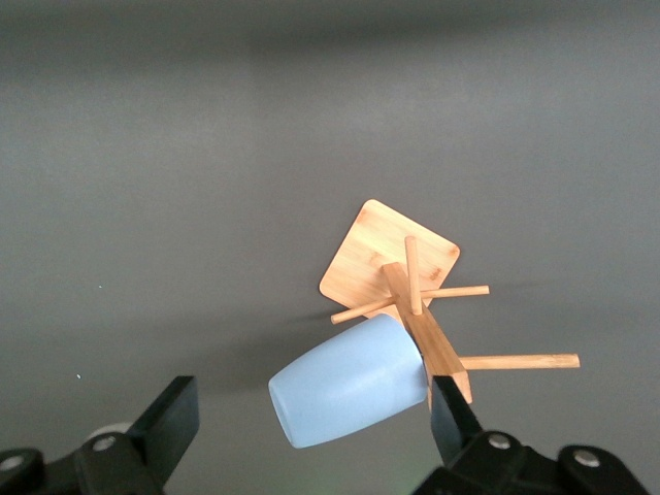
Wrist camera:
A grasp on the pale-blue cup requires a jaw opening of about 7.0 centimeters.
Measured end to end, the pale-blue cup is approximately 11.3 centimeters.
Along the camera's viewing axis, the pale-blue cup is 29.0 centimeters out.
